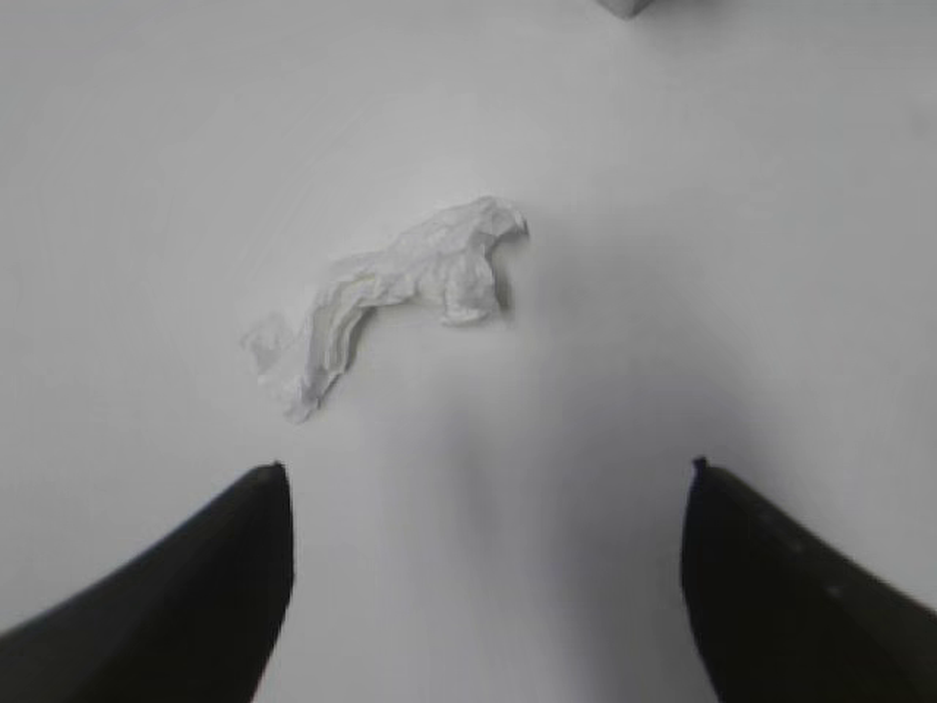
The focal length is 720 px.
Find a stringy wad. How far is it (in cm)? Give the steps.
Pixel: (388, 300)
Opposite edges: (260, 374), (526, 226)
Size in pixels = sqrt((526 - 260)^2 + (374 - 226)^2) = 304 px
Real size: about 10.7 cm
Distance from the camera = focal length * real size / size in pixels = 720 * 10.7 / 304 = 25.3 cm
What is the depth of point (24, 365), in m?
0.272
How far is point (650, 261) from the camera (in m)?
0.251
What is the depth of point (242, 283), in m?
0.264
